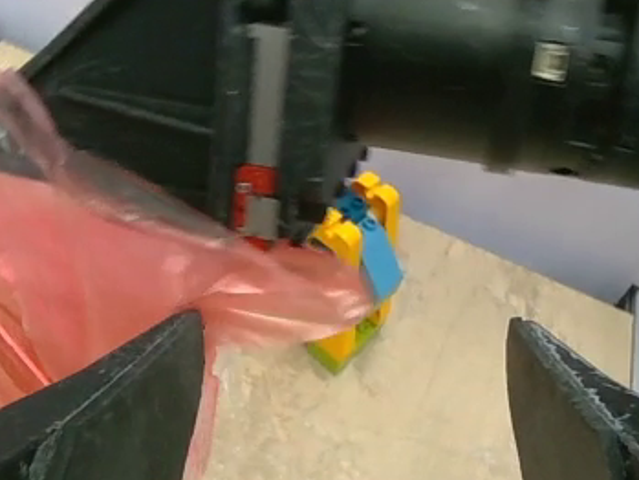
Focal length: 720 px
Input: Looking at this photo, what's the depth of the spot at pixel (590, 305) (millimeters)?
Output: 698 mm
Input: Which has the lower depth value, the spot at pixel (218, 270) or the spot at pixel (32, 35)?
Output: The spot at pixel (218, 270)
Input: How far would I have to move to get from the spot at pixel (425, 79) to the spot at pixel (178, 207) in a straight line (millimeters)?
Output: 67 mm
Input: The spot at pixel (178, 207) is how far from the camera (millimeters)?
Output: 173 mm
Input: Checking: how far is the spot at pixel (425, 79) from my camera right now (millimeters)?
Output: 143 mm
Input: what is distance between the spot at pixel (590, 305) and the spot at pixel (167, 158)
Use millimeters.
Output: 615 mm
Input: Could you estimate how far the spot at pixel (464, 356) is from the camera (millimeters)?
Output: 626 mm
Input: Camera distance of the spot at pixel (167, 158) (millimeters)?
Output: 173 mm
